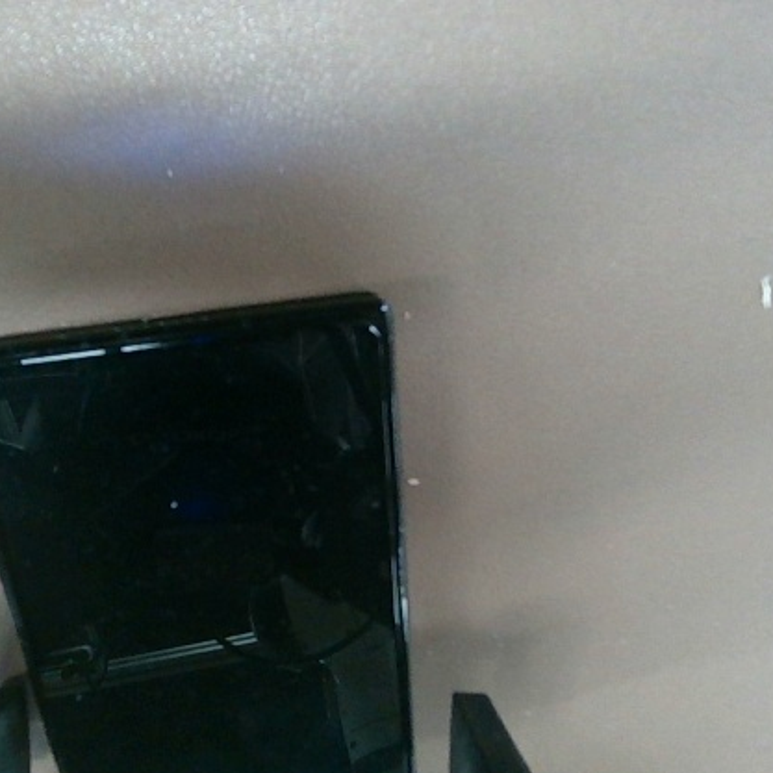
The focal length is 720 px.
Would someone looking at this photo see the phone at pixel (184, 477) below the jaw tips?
no
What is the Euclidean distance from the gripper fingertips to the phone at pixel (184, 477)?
about 2.8 in
